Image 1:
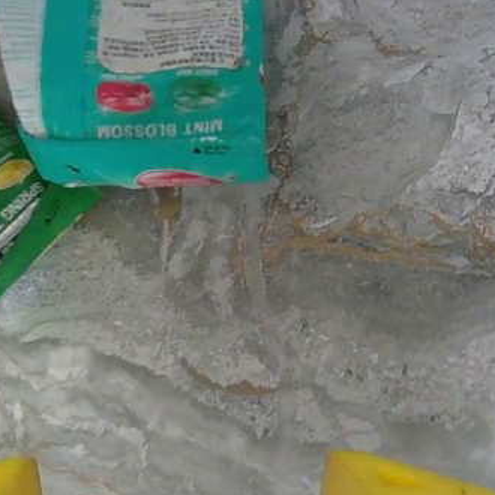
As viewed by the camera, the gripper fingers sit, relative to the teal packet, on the right.
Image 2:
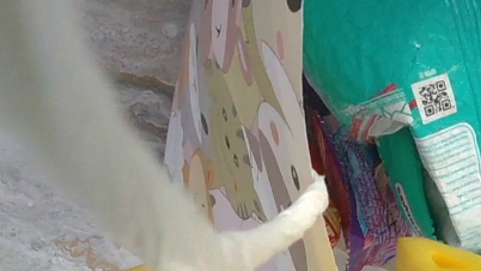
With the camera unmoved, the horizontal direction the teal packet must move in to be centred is left.
